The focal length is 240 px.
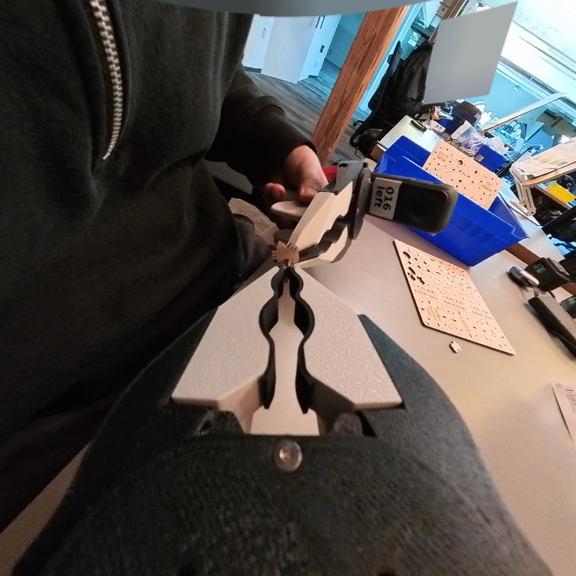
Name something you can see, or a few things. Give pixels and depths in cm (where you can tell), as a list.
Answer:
- blue bin (486, 231): 45.6 cm
- wooden sheet (448, 299): 39.7 cm
- grey table (433, 367)

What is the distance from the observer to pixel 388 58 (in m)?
3.987

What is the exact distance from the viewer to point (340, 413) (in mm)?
67

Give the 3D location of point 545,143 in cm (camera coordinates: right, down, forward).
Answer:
(456.7, -256.1, 428.5)

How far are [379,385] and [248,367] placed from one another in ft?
0.125

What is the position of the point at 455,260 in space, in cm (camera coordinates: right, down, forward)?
(35.4, -5.9, 51.1)

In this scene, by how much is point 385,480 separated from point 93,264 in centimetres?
17.3

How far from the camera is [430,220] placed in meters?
0.235

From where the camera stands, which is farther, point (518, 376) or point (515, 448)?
point (518, 376)

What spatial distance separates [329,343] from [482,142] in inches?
85.92

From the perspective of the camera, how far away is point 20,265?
11.0 cm

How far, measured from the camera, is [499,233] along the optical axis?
1.476 feet

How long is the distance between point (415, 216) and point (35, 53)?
26.9 centimetres

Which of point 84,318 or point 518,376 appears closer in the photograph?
point 84,318

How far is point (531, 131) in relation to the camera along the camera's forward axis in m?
4.509

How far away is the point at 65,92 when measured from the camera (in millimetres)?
95

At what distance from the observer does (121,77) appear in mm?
108

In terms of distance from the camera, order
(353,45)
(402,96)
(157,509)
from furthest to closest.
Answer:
(402,96), (353,45), (157,509)
